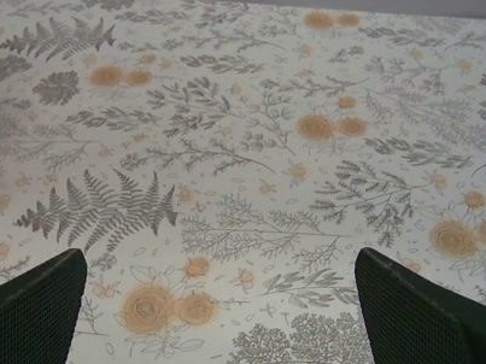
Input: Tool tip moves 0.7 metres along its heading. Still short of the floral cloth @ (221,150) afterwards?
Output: No
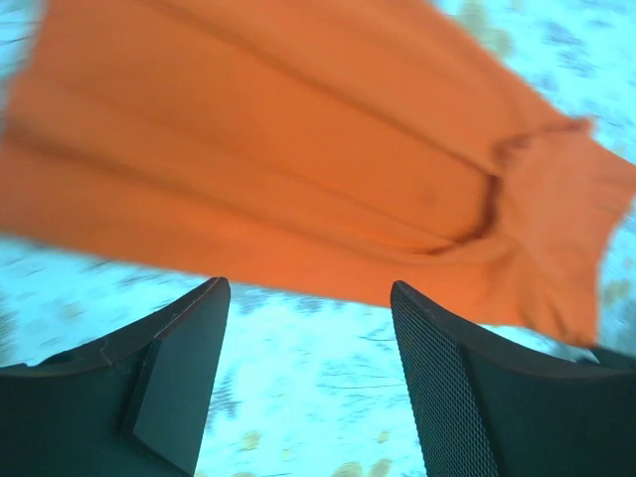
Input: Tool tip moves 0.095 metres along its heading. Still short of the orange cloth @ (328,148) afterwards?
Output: Yes
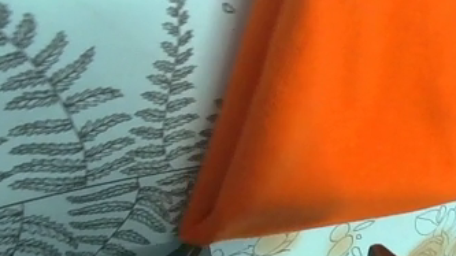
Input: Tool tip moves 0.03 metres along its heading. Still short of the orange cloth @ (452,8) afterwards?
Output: Yes
